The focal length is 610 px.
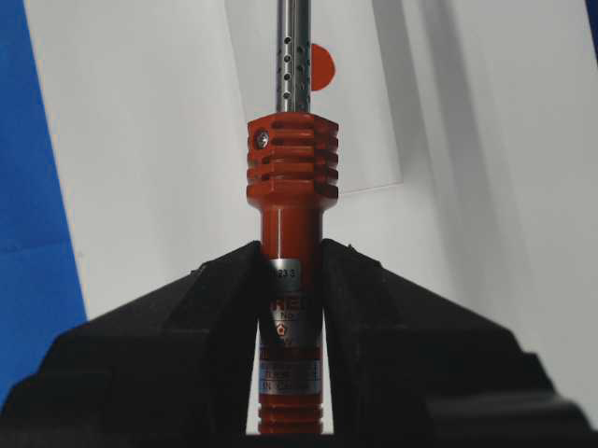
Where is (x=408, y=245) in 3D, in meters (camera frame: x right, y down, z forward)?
(0.044, 0.005, 0.237)

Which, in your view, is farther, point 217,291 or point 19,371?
point 19,371

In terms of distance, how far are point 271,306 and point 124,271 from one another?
11.9cm

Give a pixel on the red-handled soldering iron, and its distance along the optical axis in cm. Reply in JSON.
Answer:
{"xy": [291, 206], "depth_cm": 15.3}

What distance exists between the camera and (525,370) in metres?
0.078

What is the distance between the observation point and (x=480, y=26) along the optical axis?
0.764 feet

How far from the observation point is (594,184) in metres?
0.229

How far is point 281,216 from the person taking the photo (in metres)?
0.154

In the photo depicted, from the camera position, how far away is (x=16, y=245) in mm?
263

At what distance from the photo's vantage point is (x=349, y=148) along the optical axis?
226 mm

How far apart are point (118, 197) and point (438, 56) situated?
5.52 inches

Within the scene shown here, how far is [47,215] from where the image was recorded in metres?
0.261

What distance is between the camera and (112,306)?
0.253 metres

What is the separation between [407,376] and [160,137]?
0.192 m

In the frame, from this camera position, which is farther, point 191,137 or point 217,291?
point 191,137

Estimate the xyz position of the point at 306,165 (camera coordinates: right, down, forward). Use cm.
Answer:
(0.3, -1.7, 15.3)

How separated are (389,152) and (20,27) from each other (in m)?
0.165

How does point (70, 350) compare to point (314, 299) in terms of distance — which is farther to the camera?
point (314, 299)
